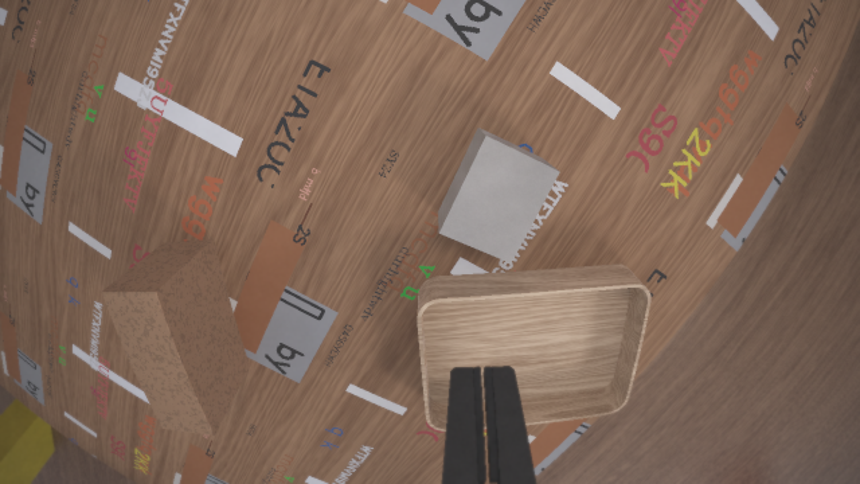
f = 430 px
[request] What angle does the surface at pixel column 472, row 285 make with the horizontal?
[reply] 90°
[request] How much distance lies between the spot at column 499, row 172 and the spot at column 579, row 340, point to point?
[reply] 0.151 m
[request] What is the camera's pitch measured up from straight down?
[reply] 22°
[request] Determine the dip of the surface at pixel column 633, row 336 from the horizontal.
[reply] 89°
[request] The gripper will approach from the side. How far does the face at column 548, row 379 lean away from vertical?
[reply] 90°
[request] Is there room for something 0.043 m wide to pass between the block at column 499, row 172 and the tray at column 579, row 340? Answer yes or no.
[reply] no
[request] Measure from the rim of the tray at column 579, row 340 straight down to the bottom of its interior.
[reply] 0.027 m
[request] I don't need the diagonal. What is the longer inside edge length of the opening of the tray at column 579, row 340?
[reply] 0.145 m
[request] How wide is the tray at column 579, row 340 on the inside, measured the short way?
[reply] 0.107 m
